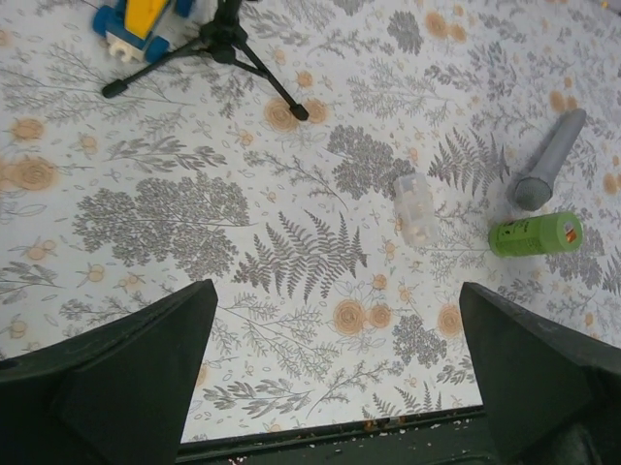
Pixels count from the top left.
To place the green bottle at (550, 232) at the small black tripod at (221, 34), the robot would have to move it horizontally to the left in the image.
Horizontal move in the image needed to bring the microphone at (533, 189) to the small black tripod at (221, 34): left.
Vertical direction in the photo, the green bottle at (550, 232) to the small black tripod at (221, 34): up.
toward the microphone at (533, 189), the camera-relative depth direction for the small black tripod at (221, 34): farther
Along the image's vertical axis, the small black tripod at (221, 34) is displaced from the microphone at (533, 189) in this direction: up.
